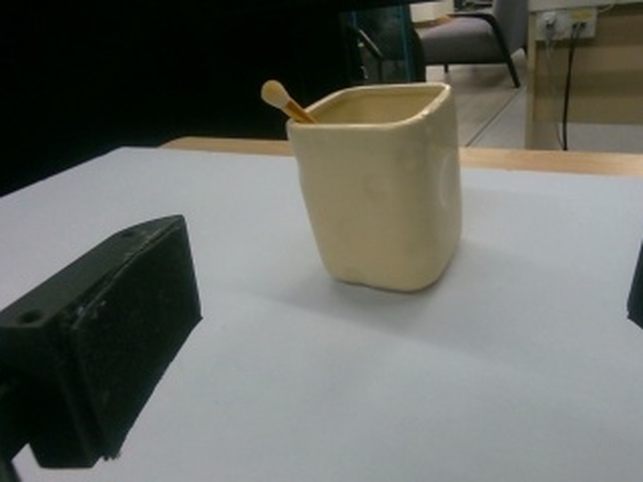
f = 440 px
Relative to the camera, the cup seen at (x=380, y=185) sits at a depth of 23.4 cm.
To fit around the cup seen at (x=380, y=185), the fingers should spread 9.4 cm.
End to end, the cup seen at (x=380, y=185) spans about 13.6 cm.
